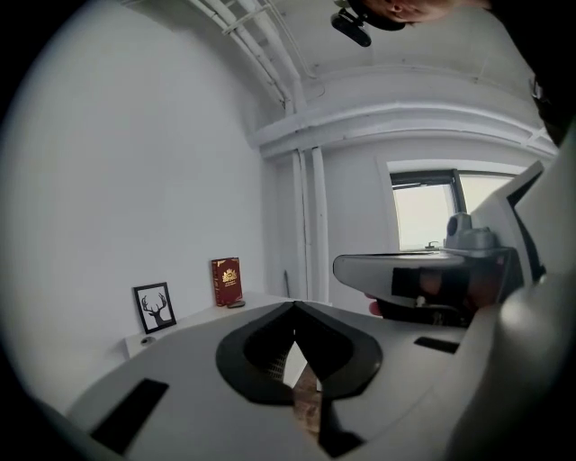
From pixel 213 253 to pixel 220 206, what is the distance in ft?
0.972

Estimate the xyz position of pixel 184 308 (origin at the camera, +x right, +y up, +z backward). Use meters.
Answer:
(-0.522, -0.383, -0.521)

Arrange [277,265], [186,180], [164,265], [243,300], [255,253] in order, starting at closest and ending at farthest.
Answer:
[164,265] → [186,180] → [243,300] → [255,253] → [277,265]

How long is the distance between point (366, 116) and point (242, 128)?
105.7 cm

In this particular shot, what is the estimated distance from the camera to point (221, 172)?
0.816 m

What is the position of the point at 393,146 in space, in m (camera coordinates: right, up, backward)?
(1.042, 0.852, -1.024)

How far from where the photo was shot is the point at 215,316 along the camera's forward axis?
56.9cm

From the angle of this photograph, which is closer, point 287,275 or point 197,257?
point 197,257

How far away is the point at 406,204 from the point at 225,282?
72.50 inches

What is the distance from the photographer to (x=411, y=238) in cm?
118.6

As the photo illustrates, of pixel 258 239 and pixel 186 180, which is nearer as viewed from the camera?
pixel 186 180

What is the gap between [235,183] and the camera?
93.0cm

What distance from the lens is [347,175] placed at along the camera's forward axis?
1.192 metres

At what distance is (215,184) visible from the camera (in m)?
0.773

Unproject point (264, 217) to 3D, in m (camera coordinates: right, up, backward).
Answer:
(-0.232, 0.130, -1.242)

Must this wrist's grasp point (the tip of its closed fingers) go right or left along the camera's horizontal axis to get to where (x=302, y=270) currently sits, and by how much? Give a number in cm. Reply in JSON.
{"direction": "right", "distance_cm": 11.1}

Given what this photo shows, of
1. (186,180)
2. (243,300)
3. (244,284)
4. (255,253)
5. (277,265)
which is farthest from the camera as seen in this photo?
(277,265)

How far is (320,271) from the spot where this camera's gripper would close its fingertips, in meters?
1.031

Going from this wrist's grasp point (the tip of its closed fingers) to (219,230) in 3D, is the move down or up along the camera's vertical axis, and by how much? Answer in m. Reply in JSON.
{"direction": "up", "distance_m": 0.062}

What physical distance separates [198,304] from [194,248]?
0.304 metres

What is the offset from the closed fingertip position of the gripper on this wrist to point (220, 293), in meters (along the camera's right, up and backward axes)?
(-0.398, -0.300, -0.582)

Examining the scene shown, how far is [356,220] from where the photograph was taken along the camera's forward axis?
3.800 feet

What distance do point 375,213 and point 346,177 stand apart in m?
0.432

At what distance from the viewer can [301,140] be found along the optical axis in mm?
1075

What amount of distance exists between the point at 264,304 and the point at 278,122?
53.02 inches

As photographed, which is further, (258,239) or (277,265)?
(277,265)

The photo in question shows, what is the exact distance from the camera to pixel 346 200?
1194 millimetres
